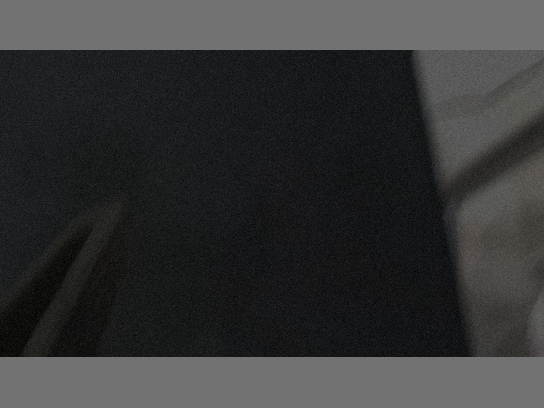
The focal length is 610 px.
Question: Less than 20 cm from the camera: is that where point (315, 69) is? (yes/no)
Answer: No.

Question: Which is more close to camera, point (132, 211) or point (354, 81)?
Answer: point (132, 211)

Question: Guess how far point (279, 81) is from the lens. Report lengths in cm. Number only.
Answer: 41.6

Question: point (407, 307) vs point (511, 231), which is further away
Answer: point (511, 231)

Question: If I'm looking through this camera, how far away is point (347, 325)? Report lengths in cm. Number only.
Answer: 37.3

